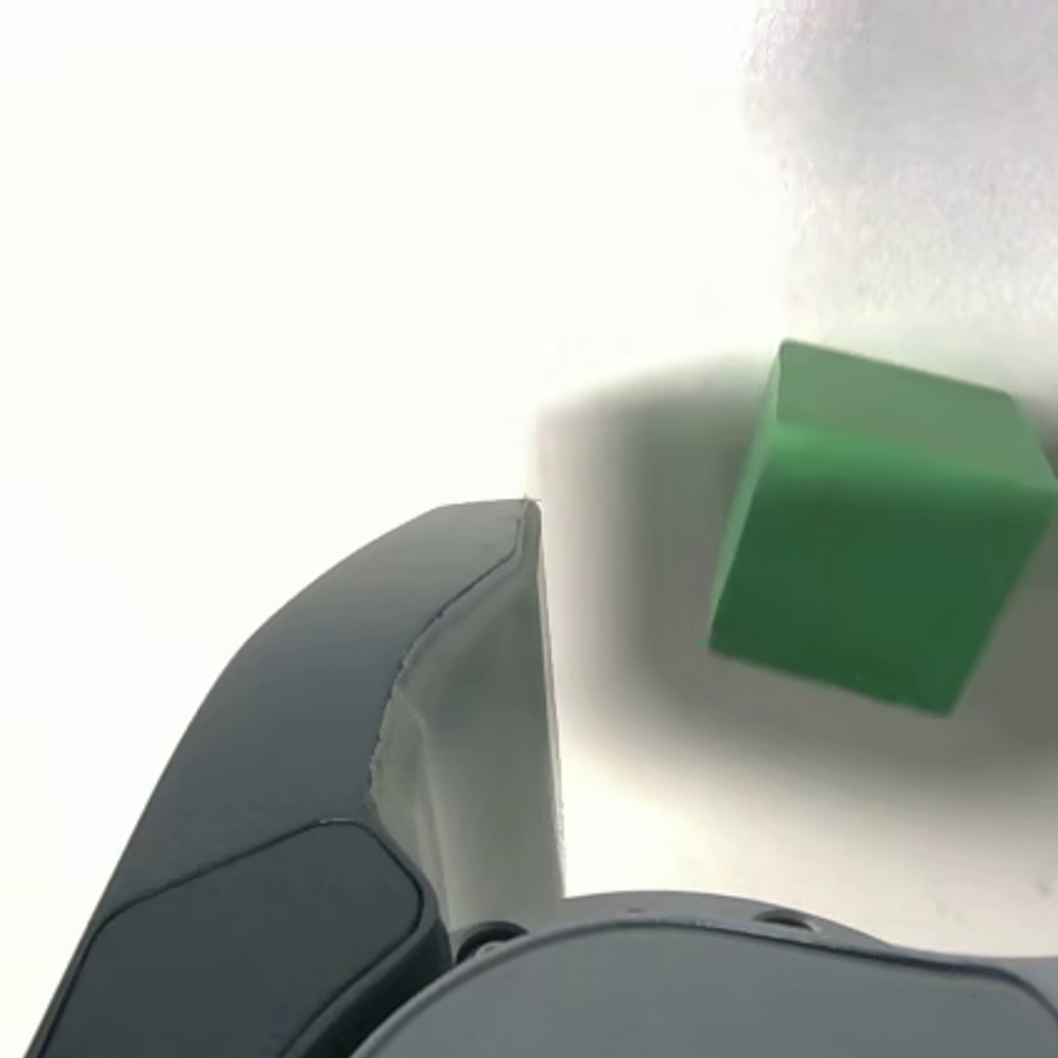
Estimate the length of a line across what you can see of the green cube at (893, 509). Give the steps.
Physical size ≈ 5.3 cm
Edges: (842, 685), (932, 376)
Size in pixels = √((932 - 842)² + (685 - 376)²) = 322 px
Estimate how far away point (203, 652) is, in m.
0.238
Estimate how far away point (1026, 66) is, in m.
0.137
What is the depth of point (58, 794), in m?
0.284
